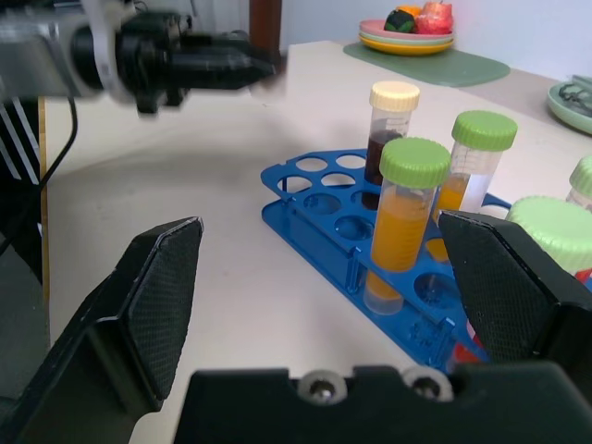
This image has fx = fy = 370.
1. How far does point x=141, y=177 lie from the point of view of this shot? No need to be exact. Tell me briefly.
38 centimetres from the camera.
2. How far does point x=351, y=152 lie from the point of view of this shot? No need to be exact. Tell me briefly.
33 centimetres from the camera.
3. How far does point x=283, y=263 lie from the point of view of this shot? No need to be exact. Tell me briefly.
28 centimetres from the camera.
4. How far does point x=152, y=34 lie from the point of view of this shot? No need to be exact. Tell me briefly.
23 centimetres from the camera.
5. How far does point x=577, y=218 lie from the point of view of this shot? No need to be exact. Tell me briefly.
14 centimetres from the camera.
6. How far does point x=104, y=313 lie from the point of view of this shot? No need to be exact. Tell me briefly.
6 centimetres from the camera.
7. What's the camera depth reading for point x=299, y=310? No need to be exact. Tell me briefly.
Somewhere near 25 centimetres.
